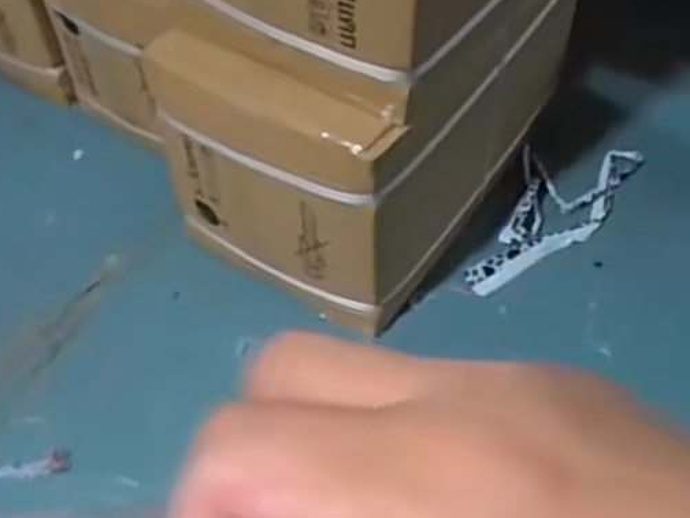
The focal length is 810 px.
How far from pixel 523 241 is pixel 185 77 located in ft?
1.468

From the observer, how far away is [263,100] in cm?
76.3

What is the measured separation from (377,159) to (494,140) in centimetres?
28.3

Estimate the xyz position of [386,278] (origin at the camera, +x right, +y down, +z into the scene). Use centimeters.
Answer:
(4.3, 2.1, 84.0)

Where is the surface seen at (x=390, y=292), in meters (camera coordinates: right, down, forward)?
(0.049, 0.036, 0.866)

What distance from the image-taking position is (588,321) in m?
0.919

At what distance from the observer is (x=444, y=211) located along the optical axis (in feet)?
2.903

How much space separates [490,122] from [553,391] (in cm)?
79.7

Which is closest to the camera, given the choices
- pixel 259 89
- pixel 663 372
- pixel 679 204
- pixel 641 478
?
pixel 641 478

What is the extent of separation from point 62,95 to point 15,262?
1.612 feet

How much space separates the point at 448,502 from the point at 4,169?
5.088 ft

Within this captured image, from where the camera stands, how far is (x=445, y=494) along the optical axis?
0.109 meters

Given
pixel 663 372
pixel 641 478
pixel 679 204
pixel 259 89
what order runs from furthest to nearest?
pixel 679 204, pixel 663 372, pixel 259 89, pixel 641 478

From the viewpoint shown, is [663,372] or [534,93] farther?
[534,93]

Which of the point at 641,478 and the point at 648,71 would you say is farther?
the point at 648,71

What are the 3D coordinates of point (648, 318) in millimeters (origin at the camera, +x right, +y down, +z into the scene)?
(344, 68, 920)

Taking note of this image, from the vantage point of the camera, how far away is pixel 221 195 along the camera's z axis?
852 millimetres

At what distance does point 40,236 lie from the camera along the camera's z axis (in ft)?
5.131

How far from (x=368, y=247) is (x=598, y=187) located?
0.393 meters

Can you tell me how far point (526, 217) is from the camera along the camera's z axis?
3.244 feet

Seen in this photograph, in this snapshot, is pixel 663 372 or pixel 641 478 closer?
pixel 641 478

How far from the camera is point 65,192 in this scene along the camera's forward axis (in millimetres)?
1571

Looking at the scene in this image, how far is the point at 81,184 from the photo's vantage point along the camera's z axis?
5.191 ft
